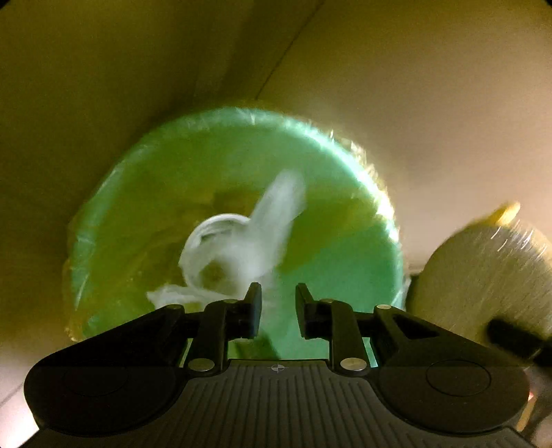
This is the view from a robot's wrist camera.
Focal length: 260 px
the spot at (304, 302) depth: 11.0 cm.
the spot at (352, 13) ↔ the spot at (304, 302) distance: 18.1 cm.
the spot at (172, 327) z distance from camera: 7.3 cm.
